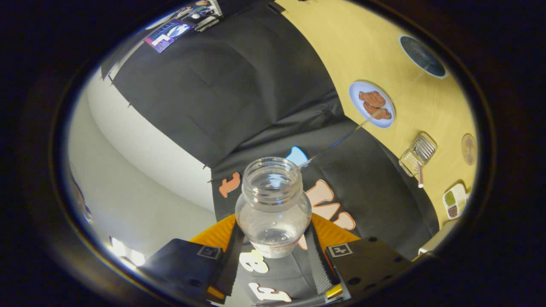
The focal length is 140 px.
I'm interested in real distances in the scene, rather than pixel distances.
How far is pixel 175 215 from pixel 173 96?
1.81m

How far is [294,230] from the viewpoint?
97 mm

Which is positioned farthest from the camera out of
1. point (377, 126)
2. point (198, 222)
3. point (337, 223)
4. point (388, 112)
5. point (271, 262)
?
point (198, 222)

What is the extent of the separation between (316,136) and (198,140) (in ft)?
2.88

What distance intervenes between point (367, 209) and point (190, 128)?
3.989ft

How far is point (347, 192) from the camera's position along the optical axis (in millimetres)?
572

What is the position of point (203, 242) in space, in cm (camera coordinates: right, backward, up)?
(-5.5, -7.5, -7.1)

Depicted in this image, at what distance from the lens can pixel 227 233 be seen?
94 mm

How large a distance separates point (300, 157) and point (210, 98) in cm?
70.2

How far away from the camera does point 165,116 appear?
70.4 centimetres

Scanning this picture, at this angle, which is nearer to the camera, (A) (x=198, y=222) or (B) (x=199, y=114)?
(B) (x=199, y=114)

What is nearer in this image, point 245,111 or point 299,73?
point 299,73

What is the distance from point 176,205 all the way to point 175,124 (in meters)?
1.53

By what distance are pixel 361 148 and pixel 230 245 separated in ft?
2.35

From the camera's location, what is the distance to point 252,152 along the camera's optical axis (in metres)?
1.11

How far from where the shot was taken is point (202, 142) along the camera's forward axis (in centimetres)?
101.7

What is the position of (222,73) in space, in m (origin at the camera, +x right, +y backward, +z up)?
(-0.309, -0.603, 0.548)

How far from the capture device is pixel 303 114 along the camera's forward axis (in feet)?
2.99

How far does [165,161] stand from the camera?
1.17m

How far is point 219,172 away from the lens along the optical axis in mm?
1296

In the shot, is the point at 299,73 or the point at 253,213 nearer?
the point at 253,213

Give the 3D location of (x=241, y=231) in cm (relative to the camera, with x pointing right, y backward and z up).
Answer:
(-3.3, -10.7, -7.5)

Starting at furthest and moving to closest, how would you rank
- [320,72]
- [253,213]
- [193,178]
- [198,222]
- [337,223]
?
[198,222]
[193,178]
[320,72]
[337,223]
[253,213]
